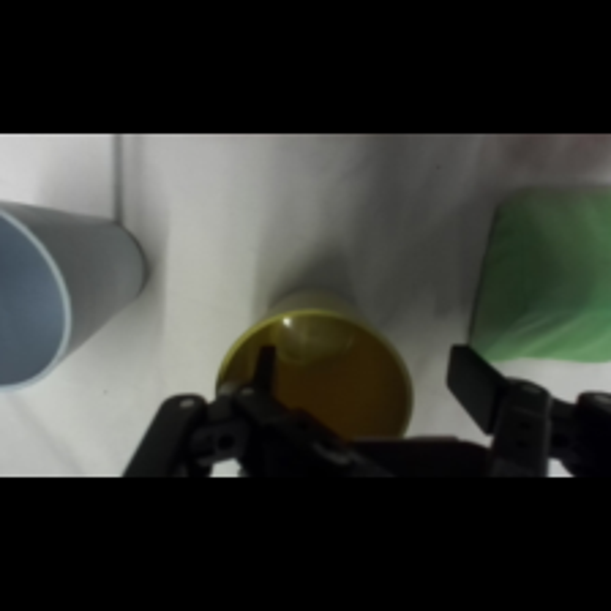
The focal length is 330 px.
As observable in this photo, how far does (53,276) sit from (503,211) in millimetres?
261

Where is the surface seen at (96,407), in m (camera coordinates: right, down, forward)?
(-0.149, 0.070, 0.235)

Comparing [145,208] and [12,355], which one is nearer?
[12,355]

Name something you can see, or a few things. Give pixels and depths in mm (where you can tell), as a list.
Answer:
- yellow cup (328, 388): 195 mm
- pale blue-grey cup (55, 301)

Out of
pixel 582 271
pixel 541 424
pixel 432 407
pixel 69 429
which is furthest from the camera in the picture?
pixel 69 429

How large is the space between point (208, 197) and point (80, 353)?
13.9 centimetres

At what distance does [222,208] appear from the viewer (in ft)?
0.628

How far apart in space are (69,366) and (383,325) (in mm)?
213

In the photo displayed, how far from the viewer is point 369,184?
183 millimetres

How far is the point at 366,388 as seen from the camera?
17.4cm

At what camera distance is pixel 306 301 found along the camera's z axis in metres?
0.156

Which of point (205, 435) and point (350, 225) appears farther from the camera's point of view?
point (350, 225)

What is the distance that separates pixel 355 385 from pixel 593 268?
4.89 inches

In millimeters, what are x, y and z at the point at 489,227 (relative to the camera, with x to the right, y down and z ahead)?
(103, -46, 185)

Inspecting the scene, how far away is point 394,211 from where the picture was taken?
0.610 ft

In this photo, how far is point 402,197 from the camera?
184 mm

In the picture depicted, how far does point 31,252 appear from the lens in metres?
0.187

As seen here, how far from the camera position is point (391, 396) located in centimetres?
15.0
